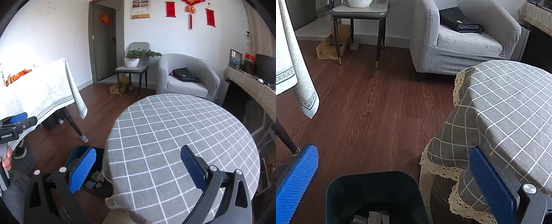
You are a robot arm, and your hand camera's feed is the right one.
closer to camera (the dark teal trash bin at (378, 212) vs the round table at (537, 116))	the round table
depth margin the spot at (382, 48) over the spot at (340, 164)	93 cm
the grey armchair at (461, 30) z-depth	124 cm
the spot at (277, 148) camera depth	75 cm
the spot at (350, 92) camera distance	117 cm
straight-line distance the grey armchair at (461, 30) to the round table at (537, 116)	106 cm
the spot at (323, 25)/the spot at (409, 161) farther from lens	the spot at (323, 25)
